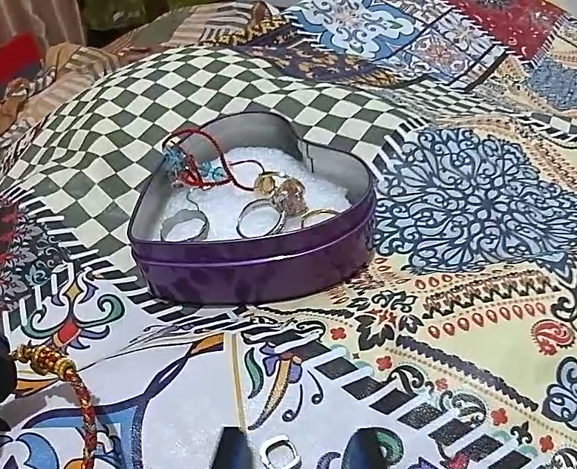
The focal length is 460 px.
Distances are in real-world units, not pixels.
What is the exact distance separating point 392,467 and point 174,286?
111 mm

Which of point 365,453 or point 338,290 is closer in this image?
point 365,453

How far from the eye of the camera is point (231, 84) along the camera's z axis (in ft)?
0.953

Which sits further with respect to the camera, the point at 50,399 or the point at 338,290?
the point at 338,290

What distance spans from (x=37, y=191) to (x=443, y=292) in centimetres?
21.1

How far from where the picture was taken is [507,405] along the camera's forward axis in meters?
0.114

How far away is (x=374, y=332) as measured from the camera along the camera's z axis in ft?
0.464

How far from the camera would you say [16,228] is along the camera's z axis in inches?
8.28

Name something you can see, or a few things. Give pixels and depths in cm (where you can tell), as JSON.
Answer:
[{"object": "bedspread", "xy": [530, 301], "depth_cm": 14.0}, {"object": "bracelet", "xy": [85, 435]}]

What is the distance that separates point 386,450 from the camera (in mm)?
112

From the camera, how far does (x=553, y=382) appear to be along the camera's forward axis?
119 mm

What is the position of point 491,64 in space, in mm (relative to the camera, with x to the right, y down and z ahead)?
(225, -205, 465)

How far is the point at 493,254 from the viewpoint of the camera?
185 millimetres

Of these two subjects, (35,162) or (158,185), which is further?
(35,162)

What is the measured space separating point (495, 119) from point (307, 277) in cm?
18.5

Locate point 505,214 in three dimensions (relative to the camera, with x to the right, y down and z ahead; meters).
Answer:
(0.102, -0.013, 0.202)

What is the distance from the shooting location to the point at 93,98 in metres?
0.300

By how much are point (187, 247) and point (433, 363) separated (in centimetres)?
9.4
